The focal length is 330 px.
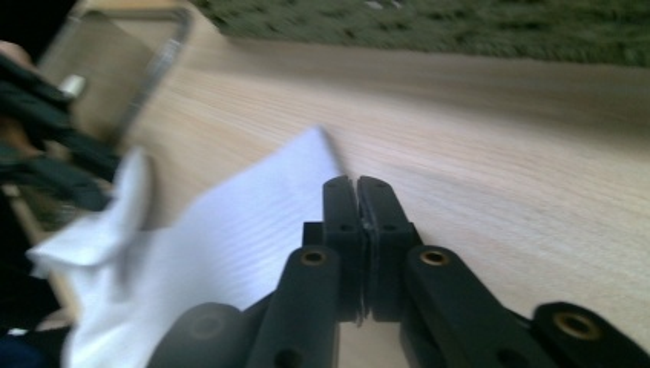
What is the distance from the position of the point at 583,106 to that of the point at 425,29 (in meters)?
0.06

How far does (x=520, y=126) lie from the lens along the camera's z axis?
108 millimetres

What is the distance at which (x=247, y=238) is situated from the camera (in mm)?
137

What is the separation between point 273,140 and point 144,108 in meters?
0.14

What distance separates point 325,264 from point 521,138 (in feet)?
0.27

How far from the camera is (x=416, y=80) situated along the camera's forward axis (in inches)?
5.32

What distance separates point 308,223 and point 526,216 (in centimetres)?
6.4

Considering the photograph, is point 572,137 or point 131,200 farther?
point 131,200

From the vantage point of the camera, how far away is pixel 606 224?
87 millimetres

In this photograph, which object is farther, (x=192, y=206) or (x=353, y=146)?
(x=192, y=206)

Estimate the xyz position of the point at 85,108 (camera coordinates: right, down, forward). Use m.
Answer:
(-0.222, -0.069, 0.307)

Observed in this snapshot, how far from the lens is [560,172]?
97mm

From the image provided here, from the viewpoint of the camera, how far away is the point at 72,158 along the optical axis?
0.20 metres

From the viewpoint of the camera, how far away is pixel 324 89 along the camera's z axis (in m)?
0.16

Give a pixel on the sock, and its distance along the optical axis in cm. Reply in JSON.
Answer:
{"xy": [230, 230], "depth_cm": 14.7}

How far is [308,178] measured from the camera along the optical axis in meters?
0.13

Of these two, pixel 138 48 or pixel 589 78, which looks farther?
pixel 138 48

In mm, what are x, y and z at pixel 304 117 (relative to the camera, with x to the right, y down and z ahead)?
(-10, -31, 159)
